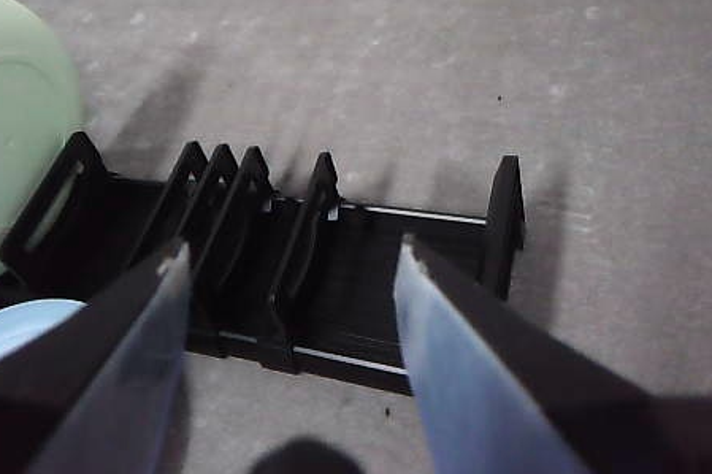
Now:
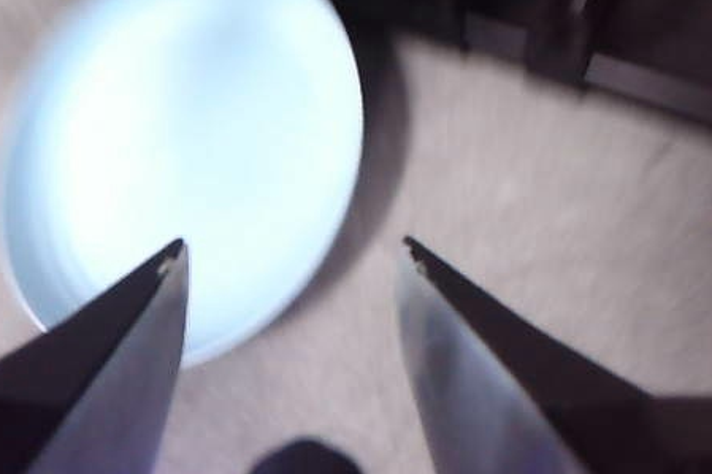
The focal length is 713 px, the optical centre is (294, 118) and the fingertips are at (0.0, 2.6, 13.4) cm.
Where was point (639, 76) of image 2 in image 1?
[326, 358]
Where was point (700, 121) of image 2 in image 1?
[361, 382]
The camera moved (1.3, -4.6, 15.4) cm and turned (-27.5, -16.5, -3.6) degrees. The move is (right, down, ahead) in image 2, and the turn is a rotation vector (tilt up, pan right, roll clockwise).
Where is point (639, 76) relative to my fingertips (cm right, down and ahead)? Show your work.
Same point in image 1: (326, 358)
Lens distortion: small
Corrected for the turn = (326, 358) rotated by (27.5, 16.5, 3.6) degrees = (534, 16)
Shift in x = 534 - 639 = -105 px
Pixels from centre = 534 - 294 = 240 px
Depth = (focal length * move right - pixels from centre * move ahead) / shift = (713 * 1.3 - 240 * 15.4) / (-105) = (926.9 - 3696) / (-105) = -2769.1 / (-105) = 26.4 cm
Right of the camera = (x - centre x) * depth / focal length = (639 - 294) * 26.4 / 713 = 12.8 cm
Down from the camera = (y - centre y) * depth / focal length = (76 - 118) * 26.4 / 713 = -1.6 cm
Offset = (right, down, depth) - fingertips = (12.8, -1.6, 26.4) - (0.0, 2.6, 13.4) = (12.8, -4.2, 13.0) cm
Between the fingers? no
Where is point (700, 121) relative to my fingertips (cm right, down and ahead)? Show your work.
Same point in image 1: (361, 382)
Lens distortion: small
Corrected for the turn = (361, 382) rotated by (27.5, 16.5, 3.6) degrees = (567, 42)
Shift in x = 567 - 700 = -133 px
Pixels from centre = 567 - 294 = 273 px
Depth = (focal length * move right - pixels from centre * move ahead) / shift = (713 * 1.3 - 273 * 15.4) / (-133) = (926.9 - 4204.2) / (-133) = -3277.3 / (-133) = 24.6 cm
Right of the camera = (x - centre x) * depth / focal length = (700 - 294) * 24.6 / 713 = 14.0 cm
Down from the camera = (y - centre y) * depth / focal length = (121 - 118) * 24.6 / 713 = 0.1 cm
Offset = (right, down, depth) - fingertips = (14.0, 0.1, 24.6) - (0.0, 2.6, 13.4) = (14.0, -2.5, 11.2) cm
Between the fingers? no
